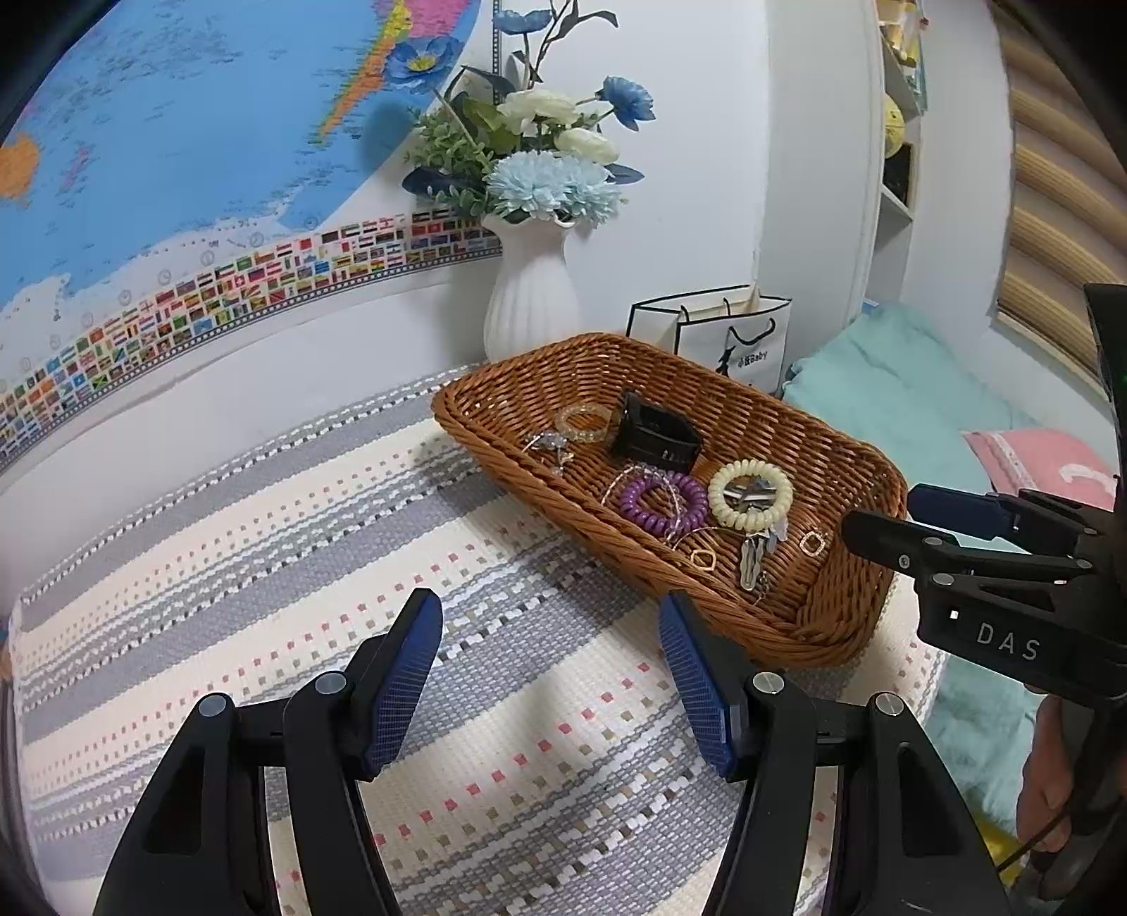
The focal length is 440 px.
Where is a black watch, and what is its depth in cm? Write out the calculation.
Position in the image: (647, 434)
Edges: (612, 418), (696, 459)
Apparent span = √((696 − 612)² + (459 − 418)²) = 93 px
True span ≈ 6.2 cm
Depth = focal length × true span ÷ apparent span = 440 × 6.2 ÷ 93 = 29.3 cm
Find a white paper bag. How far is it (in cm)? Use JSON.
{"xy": [730, 329], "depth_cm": 53.2}
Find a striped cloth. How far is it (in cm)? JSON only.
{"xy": [549, 781], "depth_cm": 15.9}
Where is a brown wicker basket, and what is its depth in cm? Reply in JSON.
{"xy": [816, 615], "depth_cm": 18.4}
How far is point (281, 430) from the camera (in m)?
0.348
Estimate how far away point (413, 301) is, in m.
0.376
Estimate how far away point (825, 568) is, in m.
0.218
